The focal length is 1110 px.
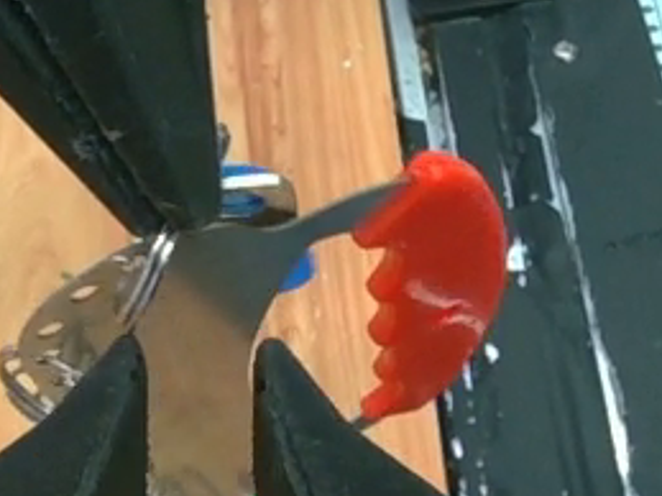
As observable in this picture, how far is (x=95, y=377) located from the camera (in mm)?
123

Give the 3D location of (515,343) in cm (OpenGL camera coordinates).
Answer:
(7.3, -3.9, -46.5)

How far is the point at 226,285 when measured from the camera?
0.143 m

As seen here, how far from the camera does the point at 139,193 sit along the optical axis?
12.7cm

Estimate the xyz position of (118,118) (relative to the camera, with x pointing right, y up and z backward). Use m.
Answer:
(-0.023, 0.014, -0.116)

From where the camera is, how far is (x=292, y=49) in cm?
53.6

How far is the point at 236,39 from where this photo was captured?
54.1cm

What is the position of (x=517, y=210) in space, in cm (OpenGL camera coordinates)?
(7.8, 1.7, -49.1)

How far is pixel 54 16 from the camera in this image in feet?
0.341

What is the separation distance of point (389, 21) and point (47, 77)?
1.456 feet

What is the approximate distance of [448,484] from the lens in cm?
44.5

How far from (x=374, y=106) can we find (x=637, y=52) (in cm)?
12.0

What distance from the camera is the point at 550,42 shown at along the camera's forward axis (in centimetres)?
52.3

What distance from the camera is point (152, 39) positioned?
11.7cm
